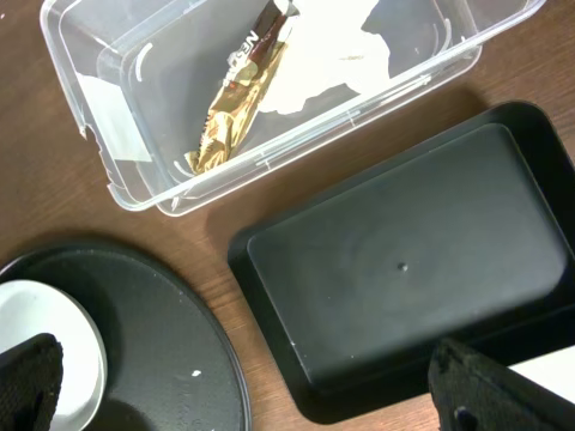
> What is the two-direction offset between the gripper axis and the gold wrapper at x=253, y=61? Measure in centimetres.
Right 0.6 cm and up 5.4 cm.
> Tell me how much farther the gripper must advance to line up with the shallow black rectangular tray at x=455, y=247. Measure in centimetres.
22.1 cm.
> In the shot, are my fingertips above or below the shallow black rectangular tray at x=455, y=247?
Below.
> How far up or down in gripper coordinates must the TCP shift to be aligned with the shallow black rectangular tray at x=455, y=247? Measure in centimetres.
Down 9.3 cm.
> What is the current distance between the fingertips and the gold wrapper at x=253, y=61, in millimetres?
258 mm.
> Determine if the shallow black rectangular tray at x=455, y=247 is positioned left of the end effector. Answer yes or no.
No.
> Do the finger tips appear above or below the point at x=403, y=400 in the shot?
Above.
